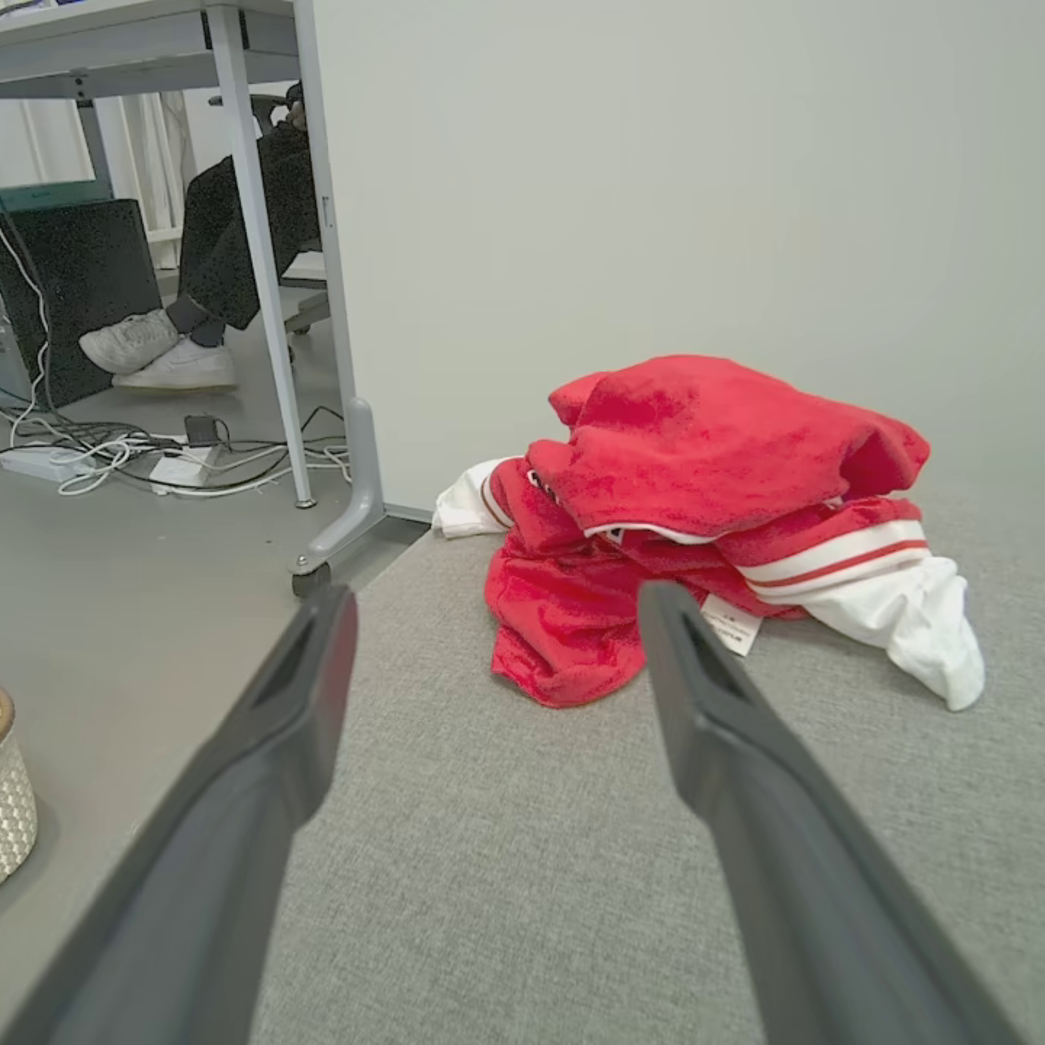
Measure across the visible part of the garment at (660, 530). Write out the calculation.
True size ≈ 24.1 cm
Edges: (440, 529), (923, 533)
Apparent size = sqrt((923 - 440)^2 + (533 - 529)^2) = 483 px
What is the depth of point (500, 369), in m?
0.93
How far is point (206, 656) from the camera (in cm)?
97.7
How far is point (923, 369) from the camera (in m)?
0.73
